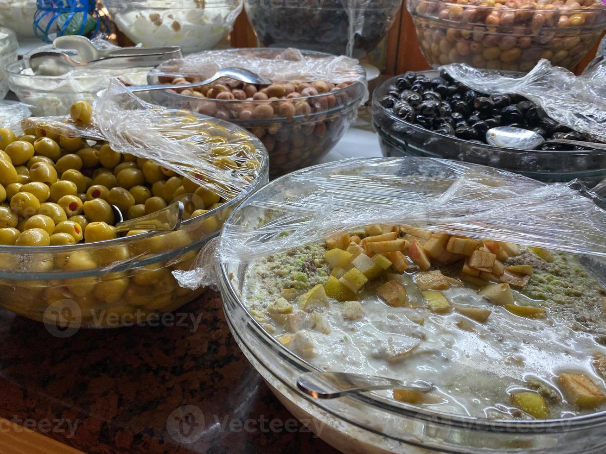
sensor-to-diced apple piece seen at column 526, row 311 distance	53.4 centimetres
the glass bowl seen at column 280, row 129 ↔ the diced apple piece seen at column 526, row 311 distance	34.6 centimetres
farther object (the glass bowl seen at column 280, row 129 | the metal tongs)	the metal tongs
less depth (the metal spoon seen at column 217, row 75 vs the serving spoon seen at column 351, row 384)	the serving spoon
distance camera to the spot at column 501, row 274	56.3 centimetres
